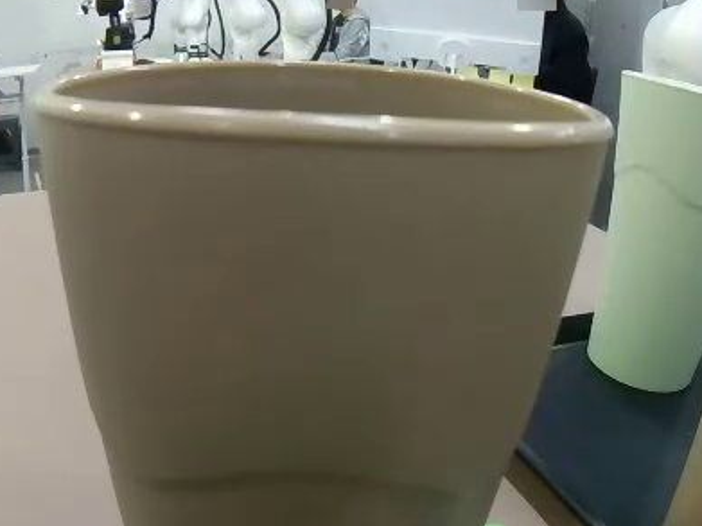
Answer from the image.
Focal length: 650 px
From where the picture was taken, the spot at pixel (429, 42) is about 2209 mm away.
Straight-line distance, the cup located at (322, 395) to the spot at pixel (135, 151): 32 mm.
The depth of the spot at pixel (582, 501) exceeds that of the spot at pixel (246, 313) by 168 mm.
